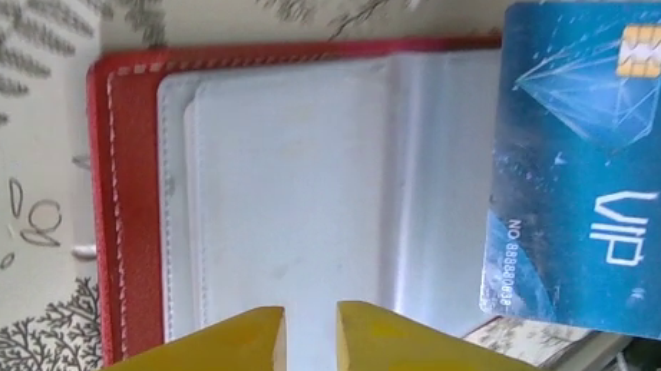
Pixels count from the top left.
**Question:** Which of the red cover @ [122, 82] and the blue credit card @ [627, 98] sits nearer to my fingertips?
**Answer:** Of the two candidates, the red cover and the blue credit card, the one nearest the TCP is the red cover.

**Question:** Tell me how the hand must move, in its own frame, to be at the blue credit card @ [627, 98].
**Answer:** The fingertips will meet the blue credit card @ [627, 98] after a gripper-frame move of 2.7 inches to the right, 1.0 inches up and 1.6 inches forward.

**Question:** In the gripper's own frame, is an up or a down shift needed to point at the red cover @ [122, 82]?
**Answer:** In the gripper's frame, pointing straight at the red cover @ [122, 82] requires the gripper to move up.

